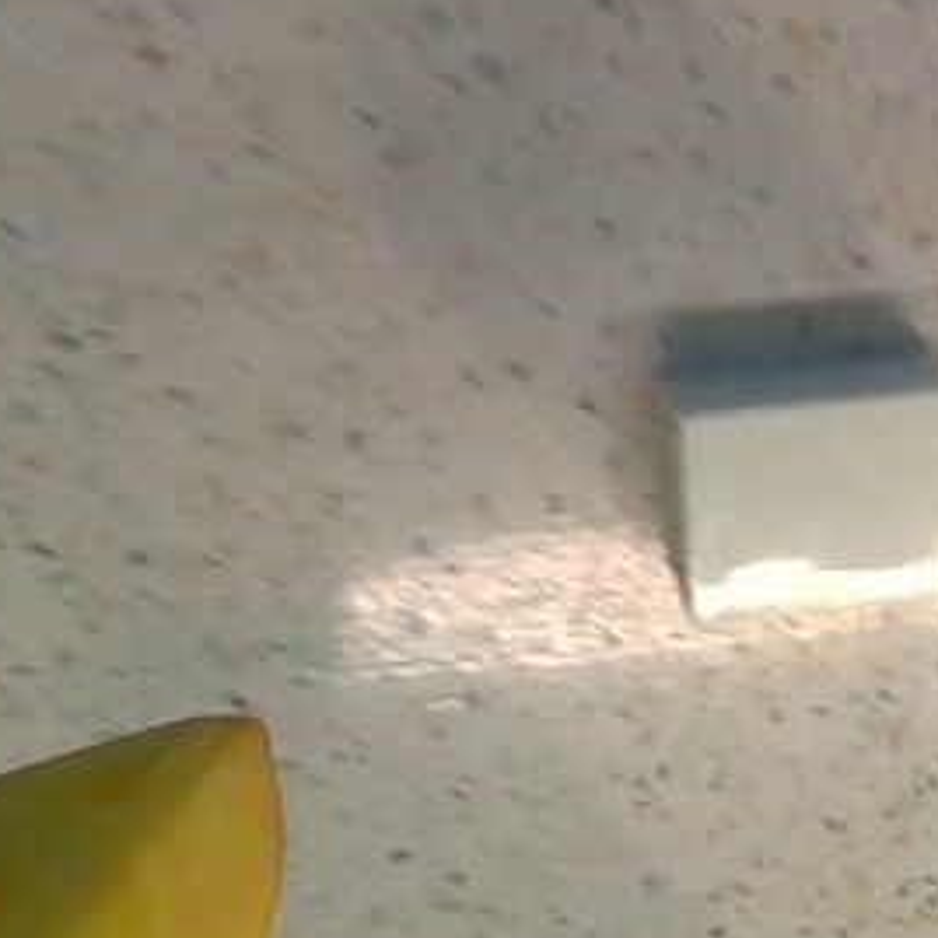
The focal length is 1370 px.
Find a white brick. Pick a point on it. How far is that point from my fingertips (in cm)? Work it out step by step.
Where the fingertips would meet: at (641, 796), depth: about 9.3 cm
White brick: at (817, 456), depth: about 17.9 cm
Ahead = object depth - fingertip depth = 17.9 - 9.3 = 8.6 cm
Right of the fingertips: about 2.4 cm
Down from the fingertips: about -1.3 cm
Total distance = sqrt(ahead^2 + right^2 + down^2) = sqrt(8.6^2 + 2.4^2 + (-1.3)^2) = 9.0 cm
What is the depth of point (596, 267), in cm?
18.5
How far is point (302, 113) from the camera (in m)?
0.175
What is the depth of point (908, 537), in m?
0.183
